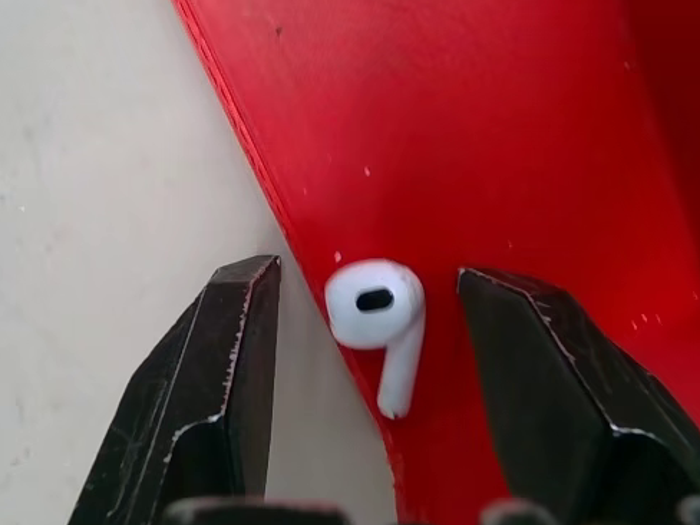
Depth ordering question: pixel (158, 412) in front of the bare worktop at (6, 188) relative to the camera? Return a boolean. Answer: true
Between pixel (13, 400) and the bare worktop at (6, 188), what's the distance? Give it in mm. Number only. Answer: 43
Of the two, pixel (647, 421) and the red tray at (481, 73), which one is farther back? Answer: red tray at (481, 73)
